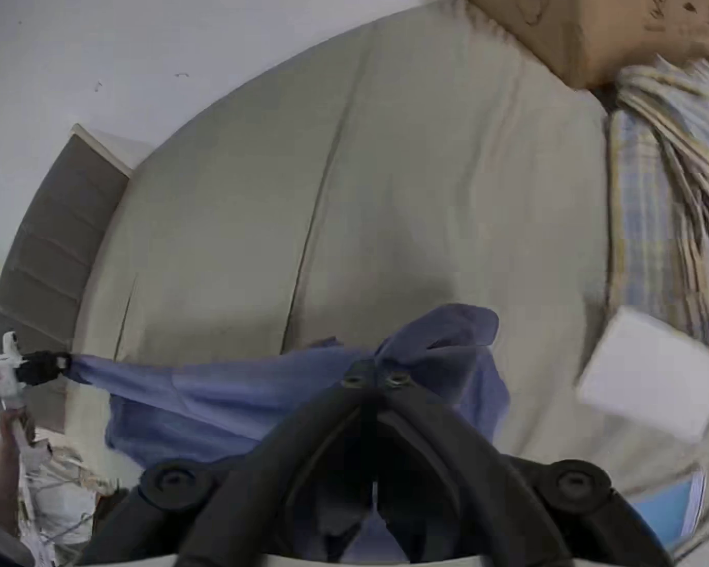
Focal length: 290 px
Of the surface at x=137, y=238 and the surface at x=515, y=451, nearest the camera position is the surface at x=515, y=451.
Of the surface at x=297, y=427 and the surface at x=391, y=278, nearest the camera position is the surface at x=297, y=427.
Of the surface at x=225, y=50 and the surface at x=492, y=85, nearest the camera position is the surface at x=492, y=85.
Going straight from the surface at x=492, y=85 to the surface at x=391, y=278 covers 327 millimetres.
